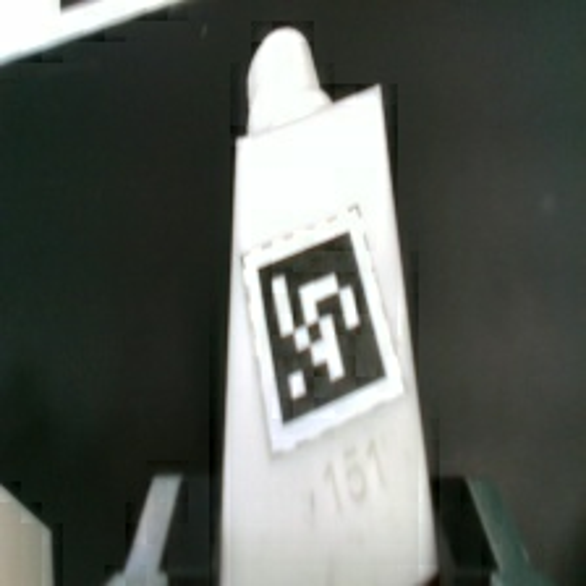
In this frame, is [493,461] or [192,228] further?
[192,228]

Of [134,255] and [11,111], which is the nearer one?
[134,255]

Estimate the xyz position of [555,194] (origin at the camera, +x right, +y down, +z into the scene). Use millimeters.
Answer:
(105, -21, 168)

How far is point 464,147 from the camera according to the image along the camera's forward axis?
0.18 meters

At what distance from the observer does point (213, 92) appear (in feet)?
0.61

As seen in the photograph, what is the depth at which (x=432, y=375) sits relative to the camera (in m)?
0.14

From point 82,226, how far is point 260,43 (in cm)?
9.0

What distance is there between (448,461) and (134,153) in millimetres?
140

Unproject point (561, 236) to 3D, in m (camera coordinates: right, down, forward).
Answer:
(0.103, -0.011, 0.162)

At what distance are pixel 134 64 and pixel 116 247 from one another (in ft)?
0.19

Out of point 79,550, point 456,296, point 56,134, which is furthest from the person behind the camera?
point 56,134

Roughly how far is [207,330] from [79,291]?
4.9 centimetres

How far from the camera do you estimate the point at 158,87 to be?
18.6cm

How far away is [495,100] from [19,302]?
7.85 inches

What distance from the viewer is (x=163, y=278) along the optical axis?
157 millimetres

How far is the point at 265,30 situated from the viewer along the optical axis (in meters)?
0.20

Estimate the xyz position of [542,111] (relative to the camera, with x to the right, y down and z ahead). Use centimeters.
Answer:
(10.8, -4.4, 18.2)

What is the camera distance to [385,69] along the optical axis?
190 mm

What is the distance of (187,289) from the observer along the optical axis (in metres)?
0.15

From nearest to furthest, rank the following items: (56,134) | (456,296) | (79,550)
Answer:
(79,550) → (456,296) → (56,134)

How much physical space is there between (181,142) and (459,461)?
5.07 inches

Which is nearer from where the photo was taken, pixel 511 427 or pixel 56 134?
pixel 511 427

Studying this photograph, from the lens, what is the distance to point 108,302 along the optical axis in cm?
15.3
